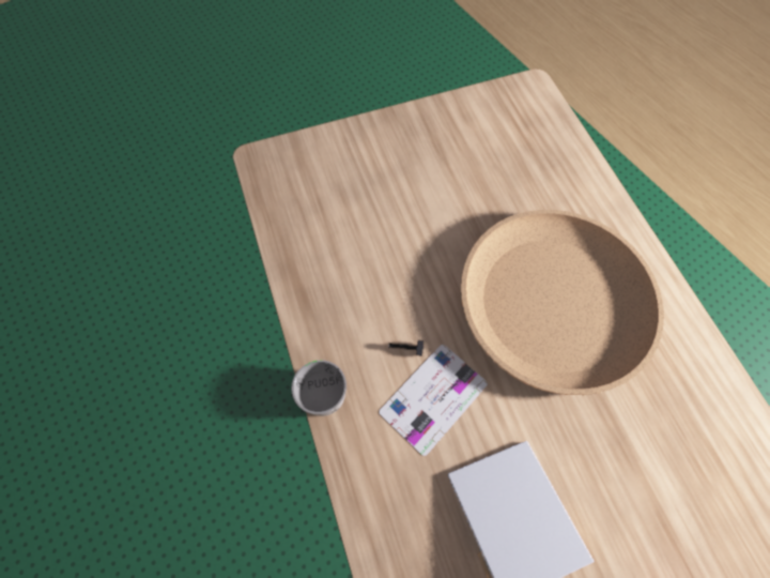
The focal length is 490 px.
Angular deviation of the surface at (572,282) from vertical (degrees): 90
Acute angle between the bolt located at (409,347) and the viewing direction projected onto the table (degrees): 86
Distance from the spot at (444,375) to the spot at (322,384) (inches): 4
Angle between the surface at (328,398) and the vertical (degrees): 90
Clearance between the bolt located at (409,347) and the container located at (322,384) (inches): 2
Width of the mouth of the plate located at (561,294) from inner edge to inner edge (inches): 7
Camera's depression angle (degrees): 66
